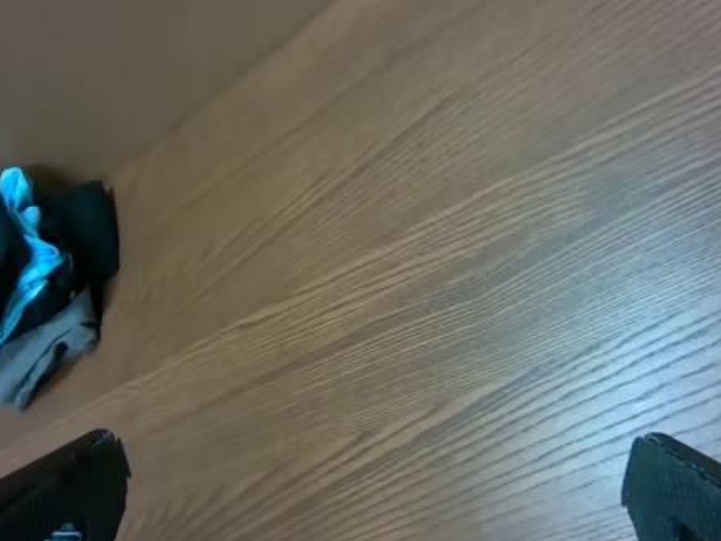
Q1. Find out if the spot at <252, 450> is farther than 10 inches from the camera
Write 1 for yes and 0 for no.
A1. 1

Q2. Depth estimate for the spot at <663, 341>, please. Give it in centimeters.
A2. The spot at <663, 341> sits about 35.6 centimeters away.

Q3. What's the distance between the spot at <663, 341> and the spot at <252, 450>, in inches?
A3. approx 15.0 inches

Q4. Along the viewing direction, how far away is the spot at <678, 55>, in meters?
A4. Depth: 0.410 meters.

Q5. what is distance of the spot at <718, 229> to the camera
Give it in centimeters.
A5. The camera is 35.7 centimeters from the spot at <718, 229>.

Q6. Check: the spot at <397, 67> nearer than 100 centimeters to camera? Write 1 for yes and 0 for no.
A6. 1

